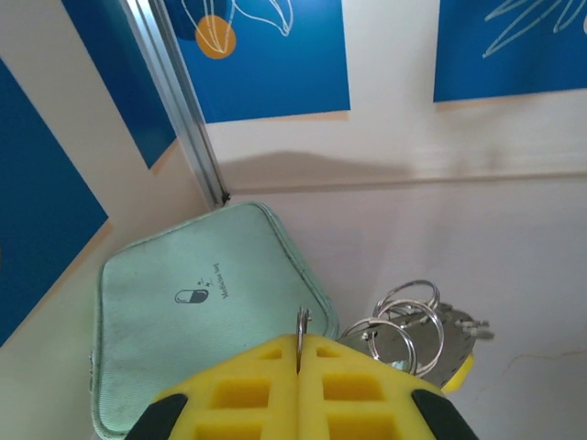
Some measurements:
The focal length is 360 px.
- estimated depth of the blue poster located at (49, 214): 36.6 cm
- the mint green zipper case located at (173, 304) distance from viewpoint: 37.9 cm
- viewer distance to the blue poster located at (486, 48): 47.7 cm
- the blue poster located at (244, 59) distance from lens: 54.3 cm
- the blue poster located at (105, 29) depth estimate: 43.9 cm
